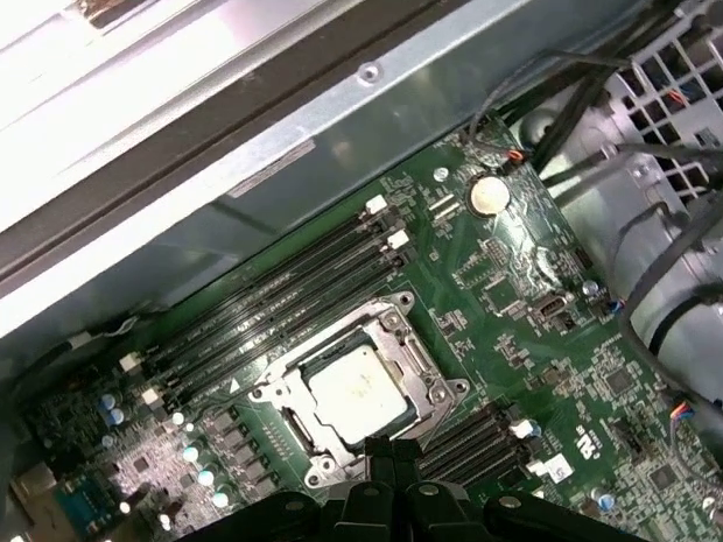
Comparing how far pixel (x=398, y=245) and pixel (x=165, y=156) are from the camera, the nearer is pixel (x=165, y=156).
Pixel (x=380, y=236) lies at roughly 24.4 centimetres from the camera.
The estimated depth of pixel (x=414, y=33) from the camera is 9.9 centimetres.
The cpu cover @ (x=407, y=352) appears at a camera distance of 24.0 centimetres.
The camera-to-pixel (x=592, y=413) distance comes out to 24.7 centimetres.
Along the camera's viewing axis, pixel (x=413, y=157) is 24.7 centimetres out.
